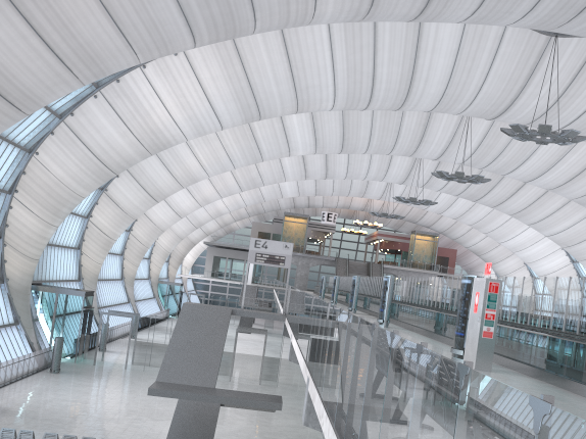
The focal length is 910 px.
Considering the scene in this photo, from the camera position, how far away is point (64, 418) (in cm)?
3446

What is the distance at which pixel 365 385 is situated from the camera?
6.18 m

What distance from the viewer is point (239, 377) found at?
179ft

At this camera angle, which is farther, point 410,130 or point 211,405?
point 410,130

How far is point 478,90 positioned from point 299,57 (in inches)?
382

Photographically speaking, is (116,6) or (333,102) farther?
(333,102)

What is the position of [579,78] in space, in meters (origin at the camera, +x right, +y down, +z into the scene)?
(14.29, -7.08, 44.64)

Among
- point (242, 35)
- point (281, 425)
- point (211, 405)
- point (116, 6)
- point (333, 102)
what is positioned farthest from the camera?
point (333, 102)

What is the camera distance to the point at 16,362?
42.7 m

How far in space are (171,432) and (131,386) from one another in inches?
665

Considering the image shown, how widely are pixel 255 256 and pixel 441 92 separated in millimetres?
19027

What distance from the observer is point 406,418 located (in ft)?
14.4

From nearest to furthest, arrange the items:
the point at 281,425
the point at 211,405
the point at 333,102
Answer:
the point at 211,405, the point at 281,425, the point at 333,102

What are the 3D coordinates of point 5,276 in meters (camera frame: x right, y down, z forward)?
(-14.42, 2.90, 46.97)

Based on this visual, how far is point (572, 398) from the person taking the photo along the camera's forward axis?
13830 millimetres

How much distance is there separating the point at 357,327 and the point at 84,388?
3742cm

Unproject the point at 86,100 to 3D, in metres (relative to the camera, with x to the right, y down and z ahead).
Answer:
(-9.57, -5.50, 43.56)

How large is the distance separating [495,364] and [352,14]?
1692 cm

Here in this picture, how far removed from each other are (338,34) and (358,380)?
3775 cm

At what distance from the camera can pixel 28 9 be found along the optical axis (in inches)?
1065

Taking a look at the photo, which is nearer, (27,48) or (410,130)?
(27,48)

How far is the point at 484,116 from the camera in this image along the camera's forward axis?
51640mm

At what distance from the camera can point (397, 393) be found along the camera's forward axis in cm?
476
